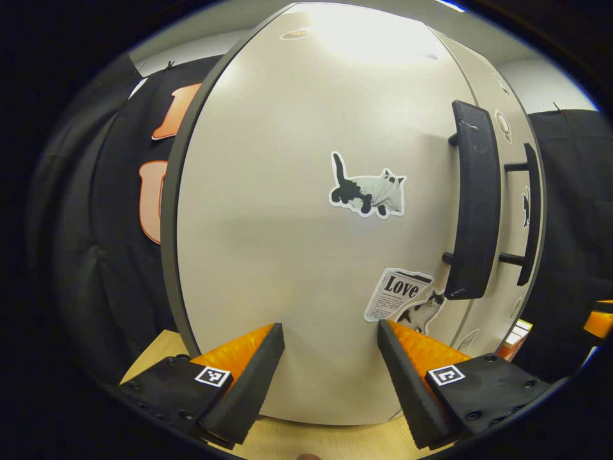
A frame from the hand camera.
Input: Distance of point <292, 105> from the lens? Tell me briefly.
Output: Relative to the camera, point <292, 105> sits at a depth of 0.126 m.
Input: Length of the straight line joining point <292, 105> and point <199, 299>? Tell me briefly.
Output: The direct distance between point <292, 105> and point <199, 299> works out to 0.190 m.
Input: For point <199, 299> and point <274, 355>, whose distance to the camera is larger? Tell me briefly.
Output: As for point <199, 299> and point <274, 355>, the farther away is point <199, 299>.
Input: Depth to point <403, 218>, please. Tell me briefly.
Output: From where the picture was taken, point <403, 218> is about 0.129 m away.
